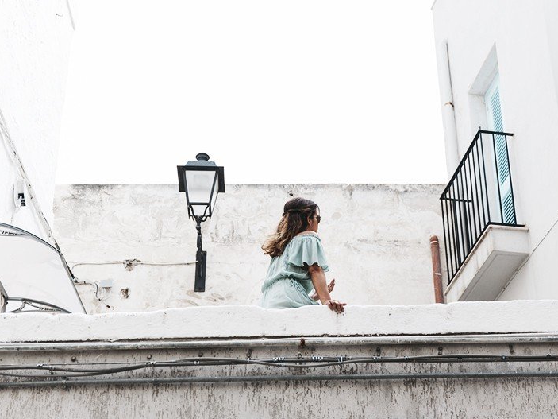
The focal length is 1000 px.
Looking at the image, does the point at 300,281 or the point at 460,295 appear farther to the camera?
the point at 460,295

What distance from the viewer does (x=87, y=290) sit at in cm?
1139

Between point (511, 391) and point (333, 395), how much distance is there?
35.7 inches

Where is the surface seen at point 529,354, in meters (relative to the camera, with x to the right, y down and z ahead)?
(1.31, 0.76, 5.22)

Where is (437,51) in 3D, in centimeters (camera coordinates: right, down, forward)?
(195, -194, 1229)

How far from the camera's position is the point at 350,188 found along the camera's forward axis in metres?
12.2

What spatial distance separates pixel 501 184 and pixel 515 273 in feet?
3.77

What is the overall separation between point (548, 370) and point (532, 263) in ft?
12.1

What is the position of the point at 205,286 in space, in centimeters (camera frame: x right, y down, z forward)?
(-85, 88, 1146)

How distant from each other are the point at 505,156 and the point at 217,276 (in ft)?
12.1

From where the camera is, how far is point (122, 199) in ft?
39.6

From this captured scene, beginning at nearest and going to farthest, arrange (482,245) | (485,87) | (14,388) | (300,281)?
(14,388)
(300,281)
(482,245)
(485,87)

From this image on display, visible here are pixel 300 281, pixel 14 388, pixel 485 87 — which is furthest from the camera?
pixel 485 87

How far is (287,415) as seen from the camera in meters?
5.02

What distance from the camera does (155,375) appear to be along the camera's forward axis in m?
5.12

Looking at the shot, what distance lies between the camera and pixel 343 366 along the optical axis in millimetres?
5162

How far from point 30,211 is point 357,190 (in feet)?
13.3

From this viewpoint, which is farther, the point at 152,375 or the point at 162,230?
the point at 162,230

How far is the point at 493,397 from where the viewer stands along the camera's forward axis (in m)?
5.07

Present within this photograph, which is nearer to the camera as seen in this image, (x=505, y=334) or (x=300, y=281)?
(x=505, y=334)

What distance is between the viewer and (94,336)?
5237 millimetres

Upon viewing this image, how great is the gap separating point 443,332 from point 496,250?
12.0ft

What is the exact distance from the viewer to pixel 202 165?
10498 mm
